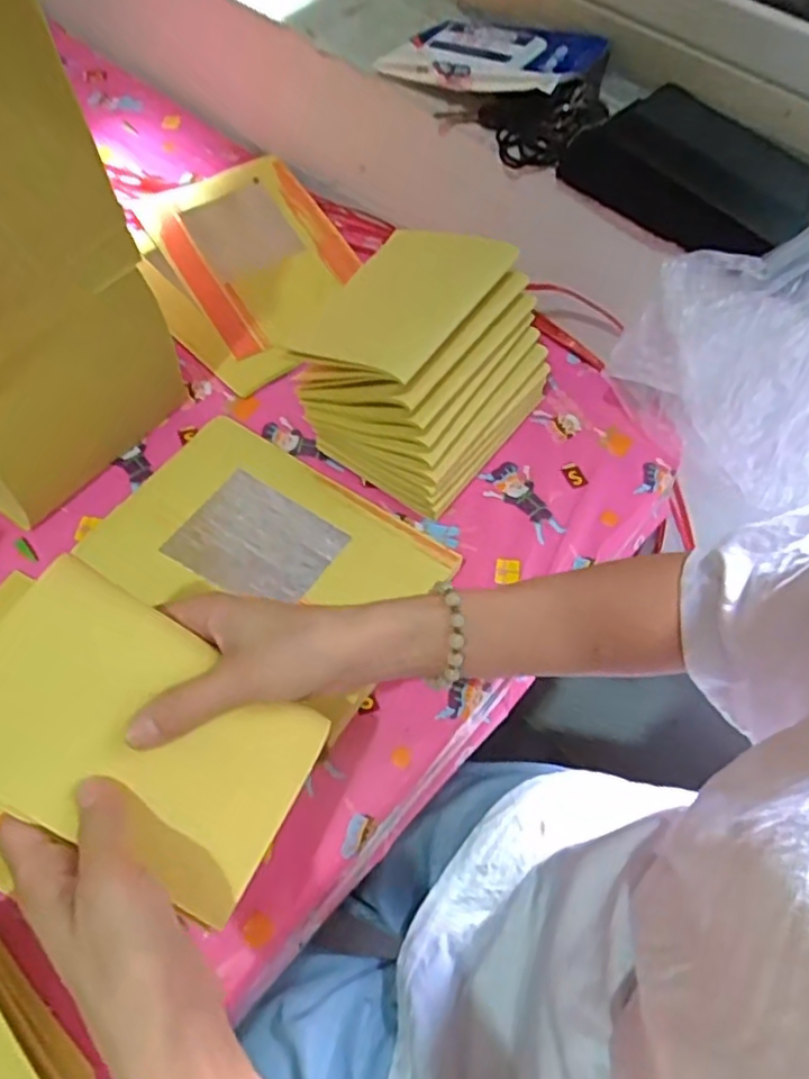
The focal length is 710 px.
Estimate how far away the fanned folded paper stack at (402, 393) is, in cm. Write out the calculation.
Opposite edges: (517, 251), (331, 458)
Real size ≈ 21.7 cm
Apparent size = √((517 − 331)² + (458 − 251)²) = 278 px
Distance = focal length × real size ÷ apparent size = 710 × 21.7 ÷ 278 = 55.4 cm
